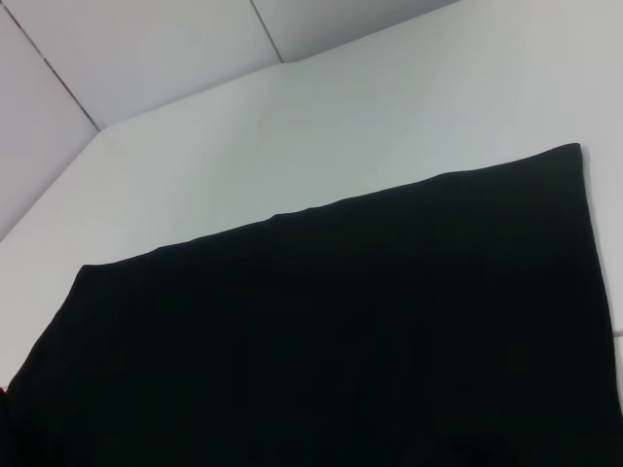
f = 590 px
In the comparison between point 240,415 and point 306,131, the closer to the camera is point 240,415.
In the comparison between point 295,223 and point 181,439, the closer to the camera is point 181,439.
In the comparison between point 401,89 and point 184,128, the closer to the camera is point 401,89.
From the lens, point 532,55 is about 59.9 cm away.
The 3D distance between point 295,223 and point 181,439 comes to 22.4 cm.
